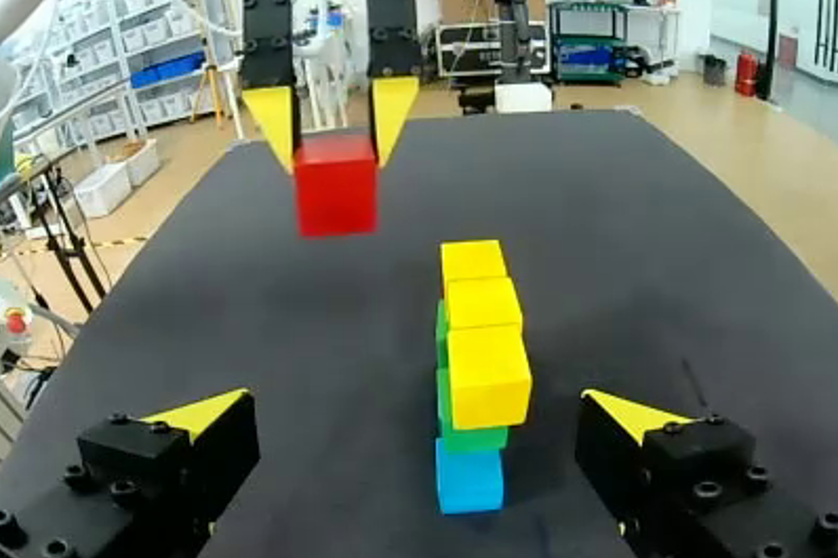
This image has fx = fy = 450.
> In a top-to-bottom list of what's in the photo, would the end yellow cube at x=476, y=257 be placed ahead of the red cube at x=331, y=163?
no
> Would pushing the red cube at x=331, y=163 to the left, as seen from the camera, move it toward the end yellow cube at x=476, y=257?
no
> Counting sideways only, which of the green cube at x=472, y=441 or the red cube at x=331, y=163 sits farther from the right side of the frame?
the red cube
